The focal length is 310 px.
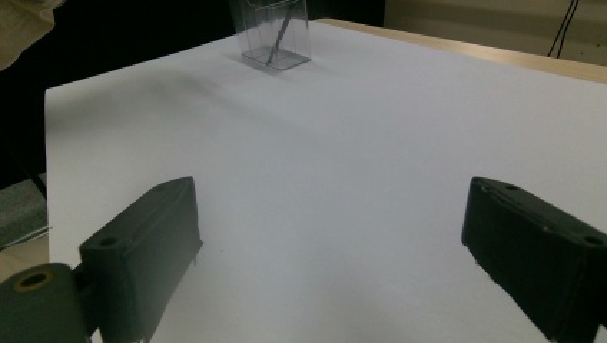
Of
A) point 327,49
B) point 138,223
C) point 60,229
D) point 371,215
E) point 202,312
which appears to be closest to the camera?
point 138,223

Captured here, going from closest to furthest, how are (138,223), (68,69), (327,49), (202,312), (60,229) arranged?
(138,223)
(202,312)
(60,229)
(327,49)
(68,69)

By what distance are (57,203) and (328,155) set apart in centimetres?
24.6

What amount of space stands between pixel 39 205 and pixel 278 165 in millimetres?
1540

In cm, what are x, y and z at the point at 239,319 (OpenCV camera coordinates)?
(-3.5, 8.3, 17.4)

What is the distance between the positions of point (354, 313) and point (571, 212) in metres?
0.158

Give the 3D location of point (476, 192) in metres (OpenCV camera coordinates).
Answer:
(0.046, 0.005, 0.082)

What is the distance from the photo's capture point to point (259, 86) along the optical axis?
419mm

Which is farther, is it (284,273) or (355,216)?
(355,216)

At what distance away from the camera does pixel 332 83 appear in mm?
400

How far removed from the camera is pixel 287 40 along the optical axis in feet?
1.436

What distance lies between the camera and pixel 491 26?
131.1 cm

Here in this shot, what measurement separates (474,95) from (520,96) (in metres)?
0.042

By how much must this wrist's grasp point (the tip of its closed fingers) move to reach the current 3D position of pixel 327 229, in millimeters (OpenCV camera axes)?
(8, 32, 104)

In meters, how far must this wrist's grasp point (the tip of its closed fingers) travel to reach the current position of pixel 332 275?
0.093

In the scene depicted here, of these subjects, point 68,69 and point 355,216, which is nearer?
point 355,216

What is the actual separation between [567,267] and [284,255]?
16.2cm

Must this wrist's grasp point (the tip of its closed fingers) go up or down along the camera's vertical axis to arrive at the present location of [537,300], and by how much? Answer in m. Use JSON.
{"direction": "down", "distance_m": 0.019}

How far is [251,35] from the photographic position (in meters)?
0.464

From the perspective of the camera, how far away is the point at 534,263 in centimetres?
6.6

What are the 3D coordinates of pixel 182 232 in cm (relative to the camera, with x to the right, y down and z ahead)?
(-3.2, 1.6, 8.3)

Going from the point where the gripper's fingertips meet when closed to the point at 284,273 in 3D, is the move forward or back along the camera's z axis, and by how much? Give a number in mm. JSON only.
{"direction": "forward", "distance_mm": 81}

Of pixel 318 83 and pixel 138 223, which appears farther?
pixel 318 83

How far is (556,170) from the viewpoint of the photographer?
23.0 centimetres

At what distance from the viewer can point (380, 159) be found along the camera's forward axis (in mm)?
269

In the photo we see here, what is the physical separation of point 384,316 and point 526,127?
224mm

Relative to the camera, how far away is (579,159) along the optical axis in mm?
236
